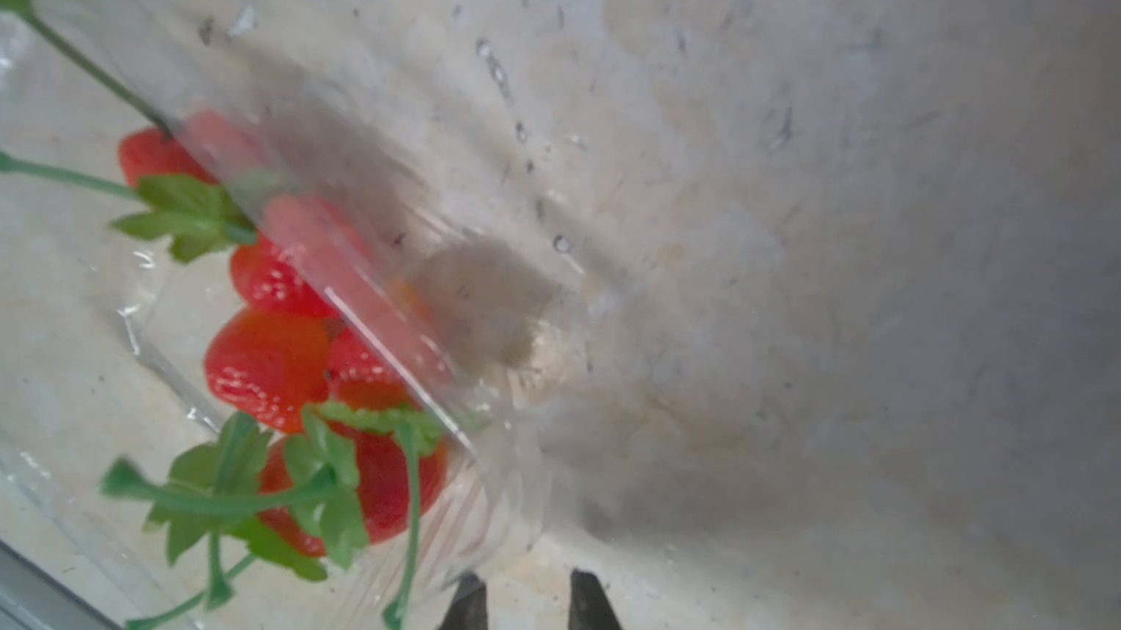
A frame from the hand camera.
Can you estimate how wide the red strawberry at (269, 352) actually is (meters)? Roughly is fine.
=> 0.02 meters
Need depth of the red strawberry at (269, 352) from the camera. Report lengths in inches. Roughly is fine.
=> 3 inches
